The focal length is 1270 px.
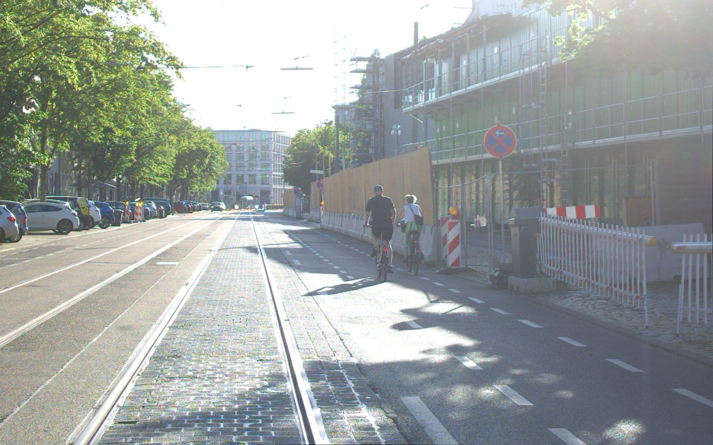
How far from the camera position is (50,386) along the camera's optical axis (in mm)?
10325

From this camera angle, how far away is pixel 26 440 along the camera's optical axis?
26.5 feet

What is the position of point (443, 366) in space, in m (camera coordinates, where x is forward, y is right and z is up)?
(11.80, 0.83, -1.37)

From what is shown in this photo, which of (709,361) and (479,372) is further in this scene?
(709,361)

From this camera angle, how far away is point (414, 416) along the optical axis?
919cm

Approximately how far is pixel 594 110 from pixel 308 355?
3164cm

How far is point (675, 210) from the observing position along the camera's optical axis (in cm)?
2572

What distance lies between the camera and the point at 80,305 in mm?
18406

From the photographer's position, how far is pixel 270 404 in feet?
31.7

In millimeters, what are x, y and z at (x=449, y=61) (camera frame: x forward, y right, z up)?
(57915, 4365, 7115)

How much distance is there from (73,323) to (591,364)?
6555mm

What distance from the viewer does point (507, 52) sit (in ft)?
173

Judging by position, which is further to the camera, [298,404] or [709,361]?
[709,361]

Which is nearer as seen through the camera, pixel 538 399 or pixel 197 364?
pixel 538 399

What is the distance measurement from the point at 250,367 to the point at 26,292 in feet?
33.0

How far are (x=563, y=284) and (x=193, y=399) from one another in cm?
1248

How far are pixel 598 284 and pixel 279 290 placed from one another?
228 inches

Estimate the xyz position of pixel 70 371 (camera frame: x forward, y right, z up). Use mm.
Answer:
(11203, -2496, -1346)

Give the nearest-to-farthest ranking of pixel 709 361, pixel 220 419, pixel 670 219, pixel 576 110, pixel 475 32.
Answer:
pixel 220 419, pixel 709 361, pixel 670 219, pixel 576 110, pixel 475 32

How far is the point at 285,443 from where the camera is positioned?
8.14 metres

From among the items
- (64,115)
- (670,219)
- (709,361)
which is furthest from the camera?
(64,115)

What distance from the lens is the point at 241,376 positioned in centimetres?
1107

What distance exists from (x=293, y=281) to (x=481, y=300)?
203 inches
